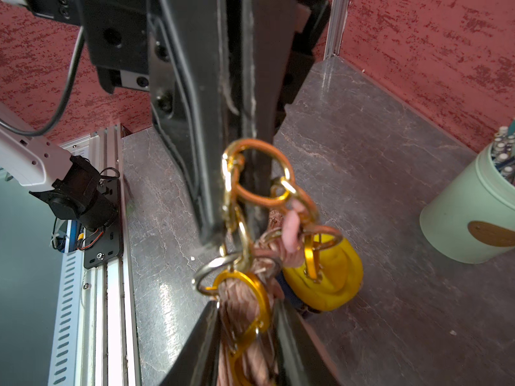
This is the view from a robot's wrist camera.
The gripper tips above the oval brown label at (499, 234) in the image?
No.
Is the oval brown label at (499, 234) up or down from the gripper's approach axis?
The gripper should go down.
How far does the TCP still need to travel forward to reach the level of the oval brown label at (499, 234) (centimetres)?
15.7 cm forward.
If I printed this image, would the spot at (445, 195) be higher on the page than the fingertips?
Yes.
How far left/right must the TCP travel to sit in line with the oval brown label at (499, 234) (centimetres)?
Probably 31.4 cm to the right.
